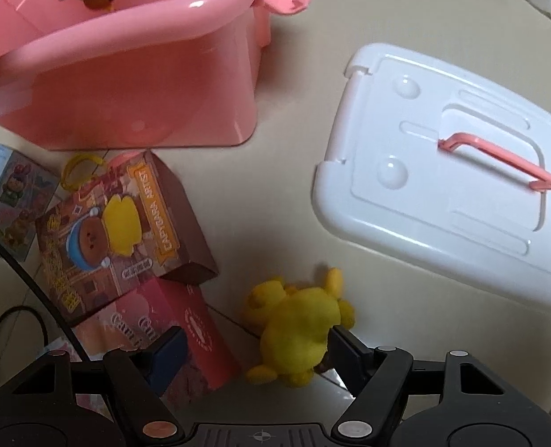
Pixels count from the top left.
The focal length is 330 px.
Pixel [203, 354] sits 16.8 centimetres from the camera.
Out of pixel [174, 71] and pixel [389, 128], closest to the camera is pixel [174, 71].
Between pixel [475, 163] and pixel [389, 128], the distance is 7.7 centimetres.
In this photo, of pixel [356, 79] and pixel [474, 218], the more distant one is pixel [356, 79].
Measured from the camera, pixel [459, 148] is 23.2 centimetres away.
